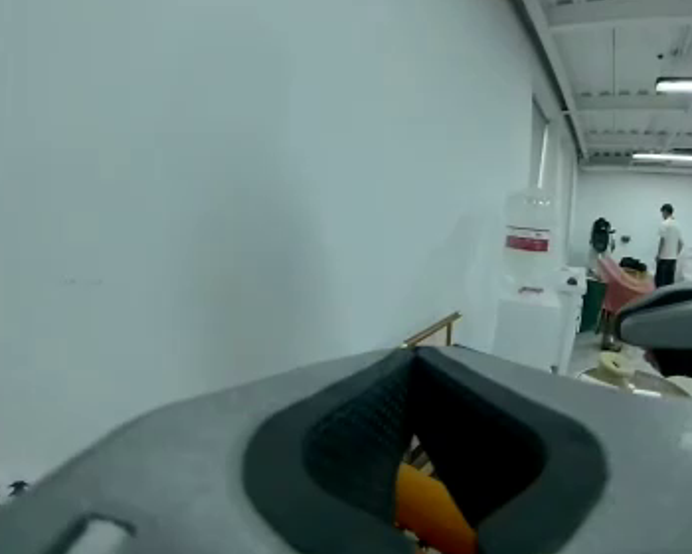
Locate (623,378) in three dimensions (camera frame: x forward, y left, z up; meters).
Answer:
(1.051, -1.263, -0.573)

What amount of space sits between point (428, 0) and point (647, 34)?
2.36m

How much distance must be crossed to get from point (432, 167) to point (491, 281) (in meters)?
0.97

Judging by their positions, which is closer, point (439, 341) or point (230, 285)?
point (230, 285)

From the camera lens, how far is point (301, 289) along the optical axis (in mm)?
761

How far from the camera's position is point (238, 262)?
0.64 m

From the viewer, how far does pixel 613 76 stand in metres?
1.88

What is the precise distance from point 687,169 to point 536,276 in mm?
5279

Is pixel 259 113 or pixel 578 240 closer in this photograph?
pixel 259 113

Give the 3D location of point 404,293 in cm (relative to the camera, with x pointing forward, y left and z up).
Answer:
(106.2, -20.4, -6.4)

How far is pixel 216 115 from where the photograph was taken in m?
0.52

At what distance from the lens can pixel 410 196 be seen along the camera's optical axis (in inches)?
38.43

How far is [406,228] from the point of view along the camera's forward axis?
1.00 meters

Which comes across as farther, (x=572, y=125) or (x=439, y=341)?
(x=572, y=125)

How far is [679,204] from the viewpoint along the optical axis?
2953 millimetres

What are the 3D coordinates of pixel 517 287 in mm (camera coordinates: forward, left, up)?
(1244, -779, -78)

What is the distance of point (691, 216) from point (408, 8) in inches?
229.58

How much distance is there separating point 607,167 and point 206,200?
6.07m

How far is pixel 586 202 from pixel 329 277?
5.60m

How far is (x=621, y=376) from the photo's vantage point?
1058 mm

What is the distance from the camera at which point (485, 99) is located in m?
1.24

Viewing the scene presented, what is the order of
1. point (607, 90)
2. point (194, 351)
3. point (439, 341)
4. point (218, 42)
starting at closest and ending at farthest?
1. point (218, 42)
2. point (194, 351)
3. point (439, 341)
4. point (607, 90)

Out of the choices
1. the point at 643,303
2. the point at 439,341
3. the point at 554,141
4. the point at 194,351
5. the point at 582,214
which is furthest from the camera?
the point at 582,214
